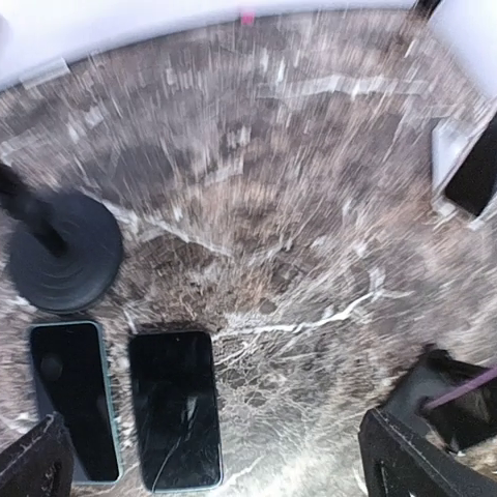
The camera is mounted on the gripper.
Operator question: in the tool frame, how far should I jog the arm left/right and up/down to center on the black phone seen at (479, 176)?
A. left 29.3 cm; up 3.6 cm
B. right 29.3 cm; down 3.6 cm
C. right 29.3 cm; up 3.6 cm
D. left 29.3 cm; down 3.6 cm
C. right 29.3 cm; up 3.6 cm
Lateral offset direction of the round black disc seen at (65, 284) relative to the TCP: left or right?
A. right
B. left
B. left
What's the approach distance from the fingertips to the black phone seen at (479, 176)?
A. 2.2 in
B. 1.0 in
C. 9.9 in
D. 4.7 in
C. 9.9 in
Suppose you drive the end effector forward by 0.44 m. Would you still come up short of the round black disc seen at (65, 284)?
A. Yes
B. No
B. No
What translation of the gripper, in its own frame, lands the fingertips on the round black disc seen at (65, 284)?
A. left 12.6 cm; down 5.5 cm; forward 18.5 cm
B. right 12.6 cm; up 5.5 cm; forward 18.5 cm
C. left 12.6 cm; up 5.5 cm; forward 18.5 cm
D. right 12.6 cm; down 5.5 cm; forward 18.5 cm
A. left 12.6 cm; down 5.5 cm; forward 18.5 cm
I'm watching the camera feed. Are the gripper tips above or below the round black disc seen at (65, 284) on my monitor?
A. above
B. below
B. below
